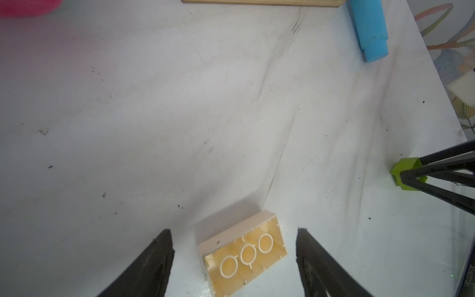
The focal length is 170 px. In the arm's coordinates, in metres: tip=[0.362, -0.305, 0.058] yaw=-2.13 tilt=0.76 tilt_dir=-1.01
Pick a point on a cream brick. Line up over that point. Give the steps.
Cream brick: at (244, 253)
Spot straight below the gripper: (214, 221)
Gap right in the image ≈ 0.018 m
Gap up in the image ≈ -0.018 m
Image right, in the arm's axes = (cos(yaw), sin(yaw)) = (cos(-2.13), sin(-2.13)) = (-0.531, -0.848)
Image up, in the arm's axes = (-sin(yaw), cos(yaw)) = (0.848, -0.531)
Move = gap right × image right + gap up × image up = 0.018 × (-0.531, -0.848) + (-0.018) × (0.848, -0.531) = (-0.025, -0.006) m
Goal = tip + move = (0.362, -0.305) + (-0.025, -0.006) = (0.337, -0.311) m
Distance to move = √((-0.025)² + (-0.006)²) = 0.026 m
Lined up before the move (within 0.02 m)? 0.026 ≥ 0.02, so no
